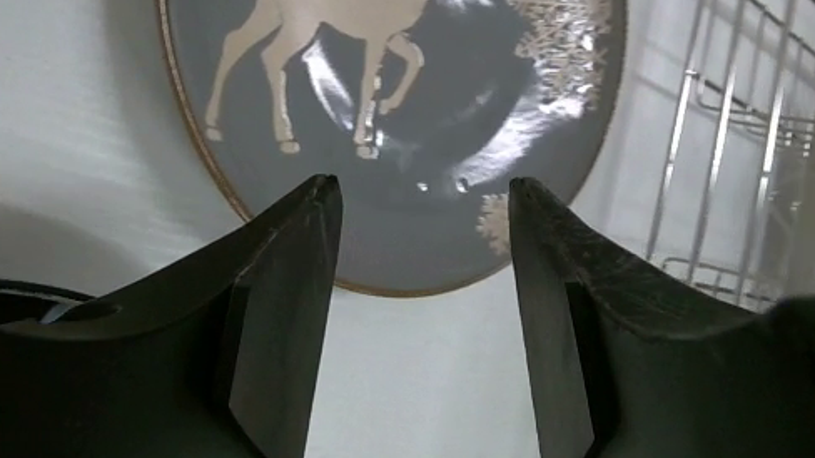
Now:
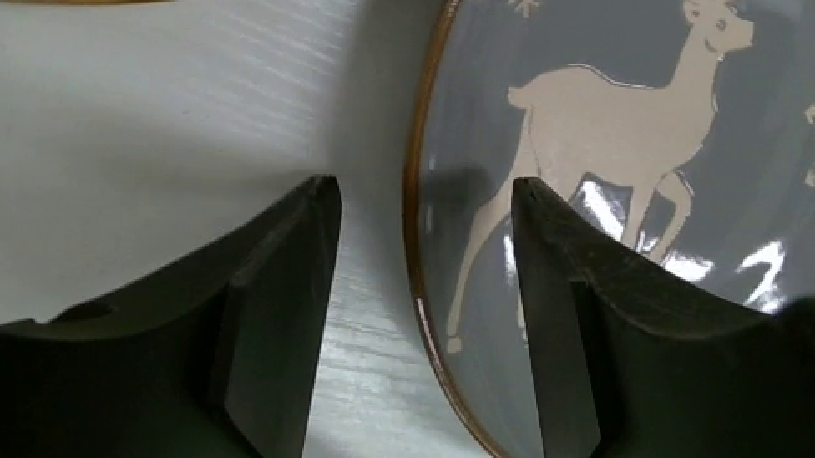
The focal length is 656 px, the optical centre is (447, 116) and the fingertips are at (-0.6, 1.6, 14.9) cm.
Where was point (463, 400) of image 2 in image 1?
[227, 184]
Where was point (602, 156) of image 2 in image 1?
[335, 11]
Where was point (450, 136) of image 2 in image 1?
out of view
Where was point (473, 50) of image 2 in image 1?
out of view
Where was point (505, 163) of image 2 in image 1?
[248, 2]
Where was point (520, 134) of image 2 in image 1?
out of view
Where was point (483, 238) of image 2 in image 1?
[237, 55]
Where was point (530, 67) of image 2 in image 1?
out of view
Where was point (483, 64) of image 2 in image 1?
out of view
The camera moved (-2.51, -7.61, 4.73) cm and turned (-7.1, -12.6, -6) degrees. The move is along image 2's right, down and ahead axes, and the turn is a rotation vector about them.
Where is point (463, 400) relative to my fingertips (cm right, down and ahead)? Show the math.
In image 1: (227, 184)
Lens distortion: small
Without the rotation = (227, 184) rotated by (7.1, 12.6, 6) degrees = (378, 86)
Parallax in y = 86 - 400 = -314 px
Pixels from centre = 86 - 116 = -30 px
Depth = (focal length * move down - pixels from centre * move ahead) / parallax = (656 * (-7.61) - (-30) * 4.73) / (-314) = (-4992.16 - (-141.9)) / (-314) = -4850.26 / (-314) = 15.4 cm
Right of the camera = (x - centre x) * depth / focal length = (463 - 447) * 15.4 / 656 = 0.4 cm
Down from the camera = (y - centre y) * depth / focal length = (400 - 116) * 15.4 / 656 = 6.7 cm
From the fingertips = (right, down, depth) - fingertips = (0.4, 6.7, 15.4) - (-0.6, 1.6, 14.9) = (1.0, 5.1, 0.5) cm
Between the fingers? no
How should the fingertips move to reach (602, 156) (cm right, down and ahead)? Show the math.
In image 1: (335, 11)
Lens distortion: small
Without the rotation = (335, 11) rotated by (7.1, 12.6, 6) degrees = (495, -77)
Parallax in y = -77 - 156 = -233 px
Pixels from centre = -77 - 116 = -193 px
Depth = (focal length * move down - pixels from centre * move ahead) / parallax = (656 * (-7.61) - (-193) * 4.73) / (-233) = (-4992.16 - (-912.89)) / (-233) = -4079.27 / (-233) = 17.5 cm
Right of the camera = (x - centre x) * depth / focal length = (602 - 447) * 17.5 / 656 = 4.1 cm
Down from the camera = (y - centre y) * depth / focal length = (156 - 116) * 17.5 / 656 = 1.1 cm
From the fingertips = (right, down, depth) - fingertips = (4.1, 1.1, 17.5) - (-0.6, 1.6, 14.9) = (4.7, -0.5, 2.6) cm
Between the fingers? no
